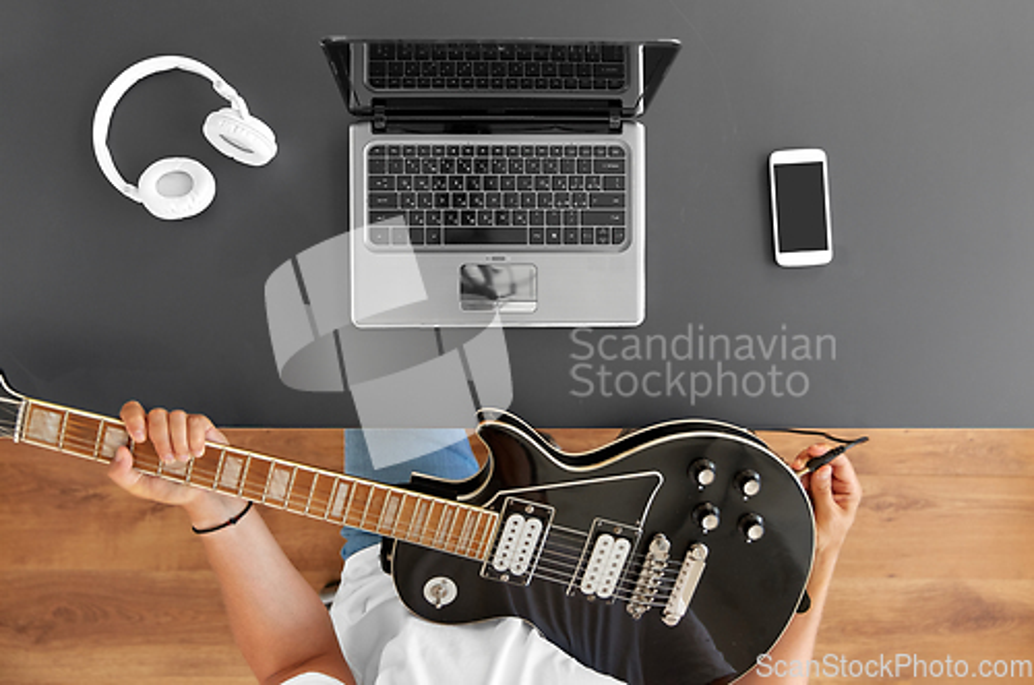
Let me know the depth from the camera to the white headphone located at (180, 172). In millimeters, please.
About 732 mm.
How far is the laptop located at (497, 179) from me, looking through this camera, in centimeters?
I'd estimate 74.9 cm.
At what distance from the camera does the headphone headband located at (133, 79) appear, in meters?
0.733 m from the camera.
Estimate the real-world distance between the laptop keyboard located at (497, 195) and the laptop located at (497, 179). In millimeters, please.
Just about 19 mm.
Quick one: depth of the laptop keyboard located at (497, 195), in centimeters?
The laptop keyboard located at (497, 195) sits about 74.9 cm away.
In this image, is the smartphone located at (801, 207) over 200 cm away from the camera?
No.
